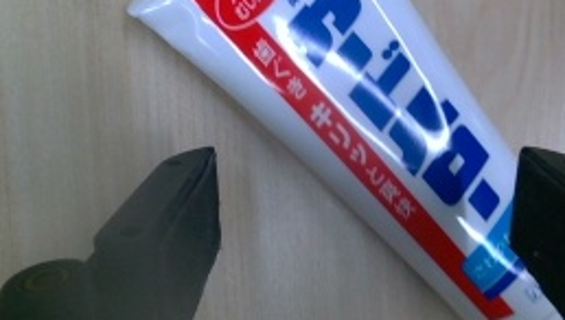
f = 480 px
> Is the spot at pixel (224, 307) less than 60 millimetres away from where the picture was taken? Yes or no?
No
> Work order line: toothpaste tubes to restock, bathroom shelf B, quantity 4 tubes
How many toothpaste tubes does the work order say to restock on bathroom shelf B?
4 tubes
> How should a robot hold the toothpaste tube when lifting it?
Grip it gently so that the soft tube isn't squeezed and the paste stays inside.
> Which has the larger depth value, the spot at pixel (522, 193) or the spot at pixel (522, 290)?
The spot at pixel (522, 290)
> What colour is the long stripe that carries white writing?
Red
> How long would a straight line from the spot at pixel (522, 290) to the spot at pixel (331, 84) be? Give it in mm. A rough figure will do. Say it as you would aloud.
Seventy-eight millimetres
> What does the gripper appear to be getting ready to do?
Pick up the packaged item
